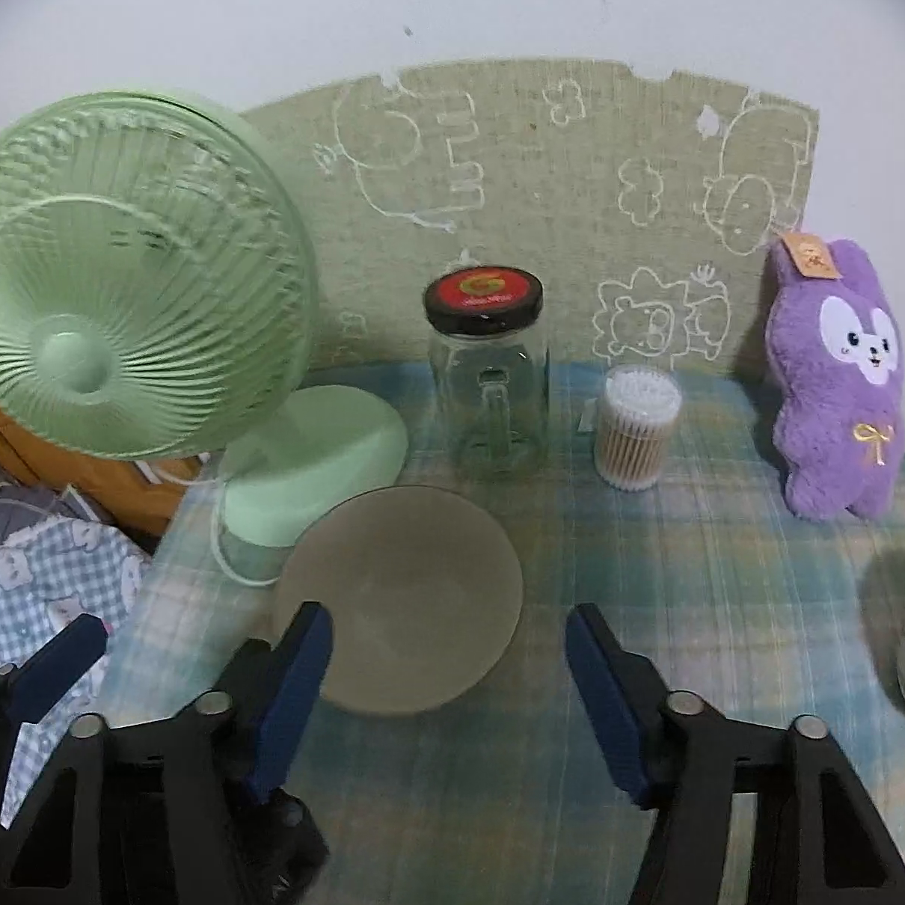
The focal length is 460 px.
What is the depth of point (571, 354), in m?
0.389
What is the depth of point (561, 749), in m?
0.215
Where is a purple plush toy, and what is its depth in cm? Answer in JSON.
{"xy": [835, 465], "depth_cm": 23.9}
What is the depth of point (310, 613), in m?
0.107
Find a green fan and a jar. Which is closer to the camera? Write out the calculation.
Green fan: at (129, 273), depth ≈ 12.6 cm
Jar: at (490, 367), depth ≈ 25.1 cm
Depths: 12.6 < 25.1
Closer: green fan
